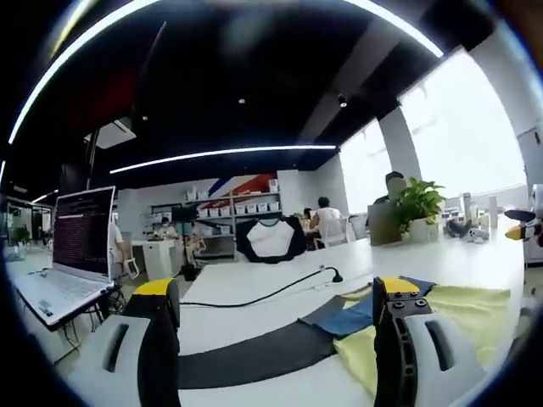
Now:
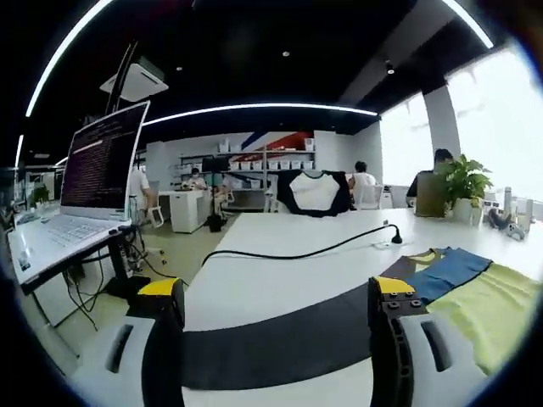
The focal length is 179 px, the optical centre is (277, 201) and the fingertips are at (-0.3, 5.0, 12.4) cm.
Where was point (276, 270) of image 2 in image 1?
[226, 316]
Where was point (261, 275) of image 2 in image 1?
[214, 319]
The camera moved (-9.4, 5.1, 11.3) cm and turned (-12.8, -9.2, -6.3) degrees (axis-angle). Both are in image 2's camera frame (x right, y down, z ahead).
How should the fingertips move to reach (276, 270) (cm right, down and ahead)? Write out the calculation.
Same point in image 1: (226, 316)
Lens distortion: too large to triangulate
Depth ≈ 34.6 cm
Right of the camera ≈ -0.3 cm
Down from the camera ≈ 14.2 cm
From the fingertips = (right, down, depth) - fingertips = (-0.3, 14.2, 34.6) - (-0.3, 5.0, 12.4) = (0.0, 9.2, 22.2) cm
Between the fingers? no
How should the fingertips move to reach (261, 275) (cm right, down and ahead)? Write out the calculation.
Same point in image 1: (214, 319)
Lens distortion: too large to triangulate
Depth ≈ 32.8 cm
Right of the camera ≈ -3.1 cm
Down from the camera ≈ 14.5 cm
From the fingertips = (right, down, depth) - fingertips = (-3.1, 14.5, 32.8) - (-0.3, 5.0, 12.4) = (-2.8, 9.5, 20.4) cm
Between the fingers? no
